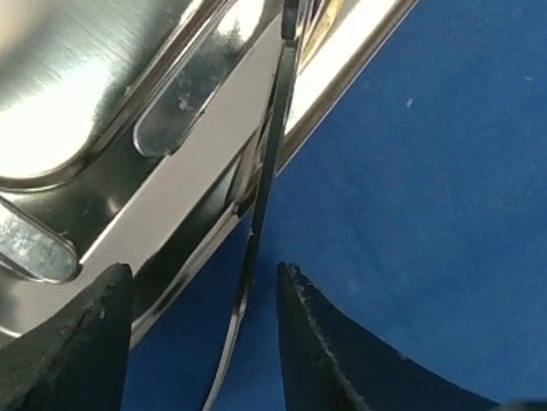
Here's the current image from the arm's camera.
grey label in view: no
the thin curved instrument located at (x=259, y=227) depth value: 0.16 m
